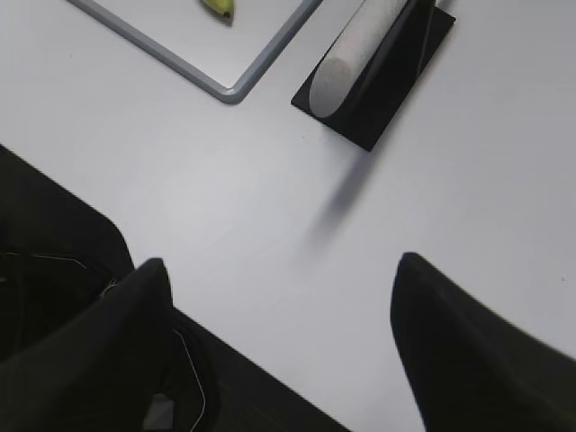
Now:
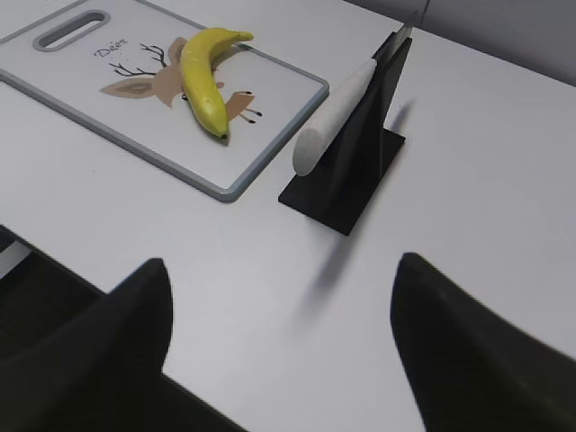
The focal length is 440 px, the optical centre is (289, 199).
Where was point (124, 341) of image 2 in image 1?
on the gripper
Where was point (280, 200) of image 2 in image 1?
[293, 102]
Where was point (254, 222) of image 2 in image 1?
[262, 132]
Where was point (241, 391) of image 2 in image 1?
[245, 322]
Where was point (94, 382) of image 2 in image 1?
on the gripper
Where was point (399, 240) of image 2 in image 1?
[428, 159]
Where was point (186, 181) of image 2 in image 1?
[182, 75]
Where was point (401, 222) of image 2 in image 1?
[434, 136]
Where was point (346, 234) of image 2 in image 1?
[368, 149]
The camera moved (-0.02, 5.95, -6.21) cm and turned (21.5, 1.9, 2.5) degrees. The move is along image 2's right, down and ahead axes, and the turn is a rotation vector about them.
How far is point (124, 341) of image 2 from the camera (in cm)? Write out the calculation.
Match in image 1: it moves with the camera, so can't triangulate
Depth ≈ 8.9 cm
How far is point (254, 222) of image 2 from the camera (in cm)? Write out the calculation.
Match in image 1: (262, 132)
Lens distortion: small
Corrected for the turn = (262, 132) rotated by (-21.5, -1.9, -2.5) degrees = (247, 301)
Shift in y = 301 - 222 = 79 px
Pixels from centre = 301 - 199 = 102 px
Depth = (focal length · move down - pixels from centre · move ahead) / shift = (440 · 5.95 - 102 · (-6.21)) / 79 = (2618 - (-633.42)) / 79 = 3251.42 / 79 = 41.2 cm
